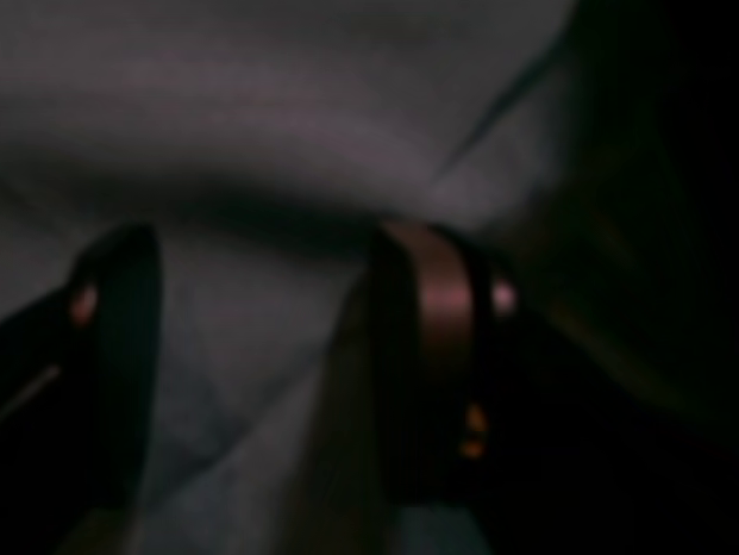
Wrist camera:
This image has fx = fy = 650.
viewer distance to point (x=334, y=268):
116 mm
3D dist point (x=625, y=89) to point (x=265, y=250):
67 mm
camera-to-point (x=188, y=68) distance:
112 mm
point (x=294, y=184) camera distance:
114 mm
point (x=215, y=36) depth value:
112 mm
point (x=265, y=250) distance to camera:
115 mm
